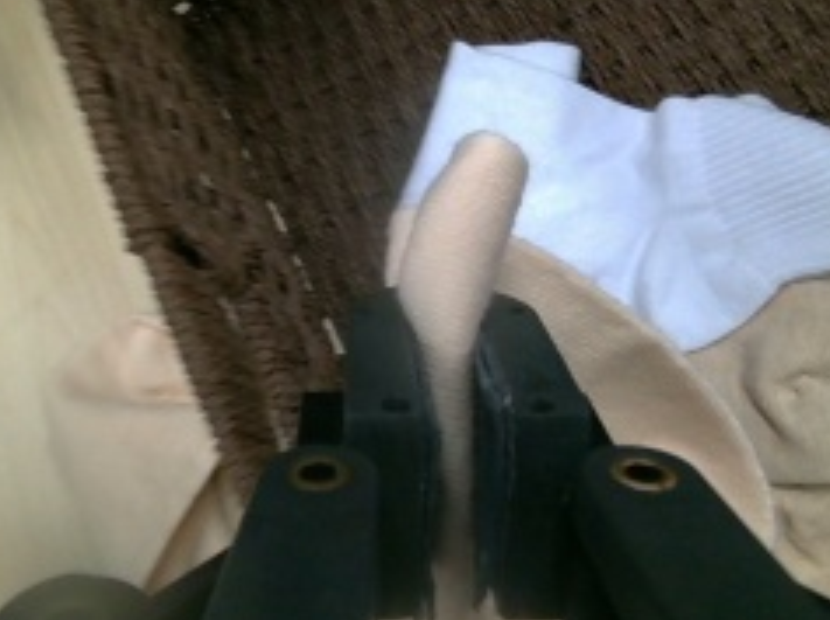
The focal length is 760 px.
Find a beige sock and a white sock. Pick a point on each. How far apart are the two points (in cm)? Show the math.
Beige sock: at (460, 246), depth ≈ 9.3 cm
White sock: at (751, 218), depth ≈ 23.5 cm
Gap in the image plane ≈ 10.9 cm
Depth gap = 23.5 - 9.3 = 14.2 cm
Distance = √(gap in the image plane² + depth gap²) = √(10.9² + 14.2²) = 17.9 cm
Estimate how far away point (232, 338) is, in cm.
19.4
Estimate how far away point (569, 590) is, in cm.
7.6
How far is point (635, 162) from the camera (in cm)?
26.0
